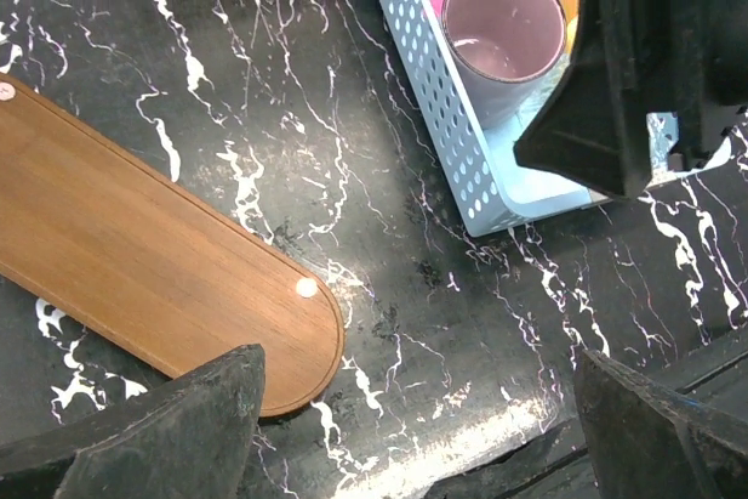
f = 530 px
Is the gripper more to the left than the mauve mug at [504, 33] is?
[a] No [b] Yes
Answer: [b]
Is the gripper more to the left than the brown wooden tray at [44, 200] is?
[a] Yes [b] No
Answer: [b]
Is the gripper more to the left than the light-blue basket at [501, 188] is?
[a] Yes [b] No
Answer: [a]
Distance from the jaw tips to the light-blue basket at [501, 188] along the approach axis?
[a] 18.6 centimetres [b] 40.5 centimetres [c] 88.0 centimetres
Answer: [a]
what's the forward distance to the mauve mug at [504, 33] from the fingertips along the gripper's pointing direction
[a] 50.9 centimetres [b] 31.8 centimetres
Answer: [b]
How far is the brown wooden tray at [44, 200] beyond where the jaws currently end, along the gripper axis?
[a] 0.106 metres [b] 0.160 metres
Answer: [b]
